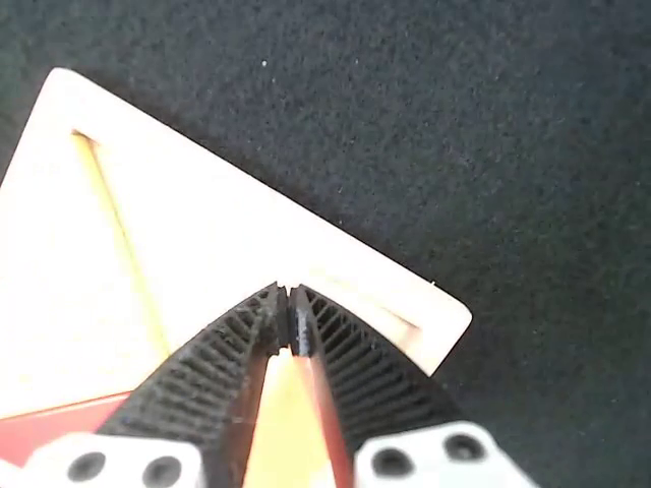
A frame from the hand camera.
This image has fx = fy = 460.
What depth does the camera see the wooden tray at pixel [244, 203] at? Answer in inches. About 4.8 in from the camera.
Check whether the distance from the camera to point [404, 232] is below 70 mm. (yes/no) No
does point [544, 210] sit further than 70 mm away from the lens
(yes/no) Yes
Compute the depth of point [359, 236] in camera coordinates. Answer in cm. Point [359, 236] sits about 12.5 cm away.
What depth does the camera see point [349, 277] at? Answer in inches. Around 4.9 in.
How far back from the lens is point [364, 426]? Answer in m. I'd estimate 0.083 m.
